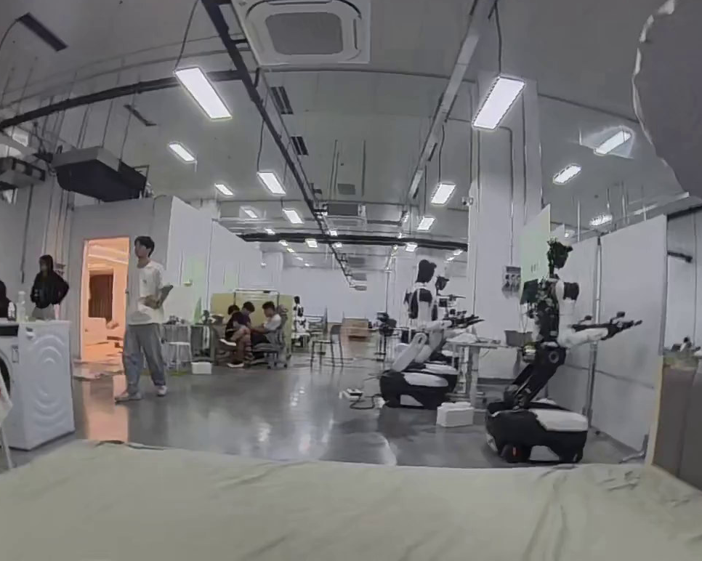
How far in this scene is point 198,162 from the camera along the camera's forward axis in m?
8.836

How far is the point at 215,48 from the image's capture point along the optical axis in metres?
5.611

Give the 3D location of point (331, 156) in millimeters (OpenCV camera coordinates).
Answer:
(-447, -2840, 9294)

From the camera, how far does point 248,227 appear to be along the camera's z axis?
8.944 m

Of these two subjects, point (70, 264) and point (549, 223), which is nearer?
point (549, 223)

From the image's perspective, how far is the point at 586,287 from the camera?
350.4 cm

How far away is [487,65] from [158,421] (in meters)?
6.927

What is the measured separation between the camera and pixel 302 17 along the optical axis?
9.871ft

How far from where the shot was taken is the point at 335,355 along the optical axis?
7703 mm

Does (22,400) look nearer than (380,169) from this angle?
Yes

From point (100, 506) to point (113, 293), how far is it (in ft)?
25.774

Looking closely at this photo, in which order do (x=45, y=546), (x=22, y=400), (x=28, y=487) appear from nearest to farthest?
(x=45, y=546) → (x=28, y=487) → (x=22, y=400)

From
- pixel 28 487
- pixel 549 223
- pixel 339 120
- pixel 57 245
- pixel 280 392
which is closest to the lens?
pixel 28 487

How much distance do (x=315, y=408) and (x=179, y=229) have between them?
514.5 cm

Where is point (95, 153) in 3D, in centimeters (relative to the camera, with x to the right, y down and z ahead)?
(-407.0, -224.9, 582.4)

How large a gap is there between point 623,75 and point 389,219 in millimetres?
5547

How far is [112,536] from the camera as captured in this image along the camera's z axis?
587 millimetres

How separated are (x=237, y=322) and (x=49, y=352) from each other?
15.866 feet

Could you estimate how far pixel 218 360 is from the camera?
6.930m

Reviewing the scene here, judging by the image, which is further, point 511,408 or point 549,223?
point 549,223

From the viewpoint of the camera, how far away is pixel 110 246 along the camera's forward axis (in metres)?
7.495

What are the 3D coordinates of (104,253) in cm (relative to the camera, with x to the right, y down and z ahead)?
(-493.5, -75.6, 750.2)

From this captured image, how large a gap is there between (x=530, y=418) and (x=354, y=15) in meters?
3.282
